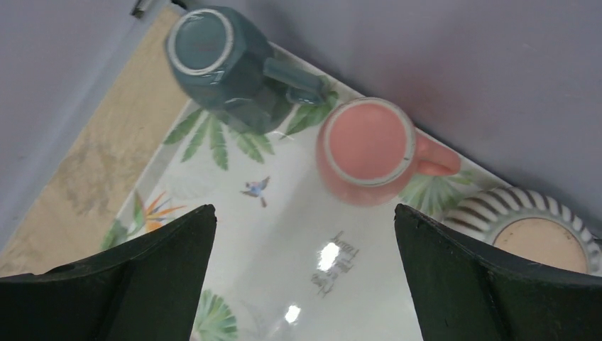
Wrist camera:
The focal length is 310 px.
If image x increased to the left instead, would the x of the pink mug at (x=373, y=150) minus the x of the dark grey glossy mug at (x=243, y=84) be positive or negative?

Negative.

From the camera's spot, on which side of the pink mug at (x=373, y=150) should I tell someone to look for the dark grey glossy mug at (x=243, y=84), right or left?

Left.

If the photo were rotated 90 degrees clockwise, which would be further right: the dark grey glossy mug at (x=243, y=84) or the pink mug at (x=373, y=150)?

The dark grey glossy mug.

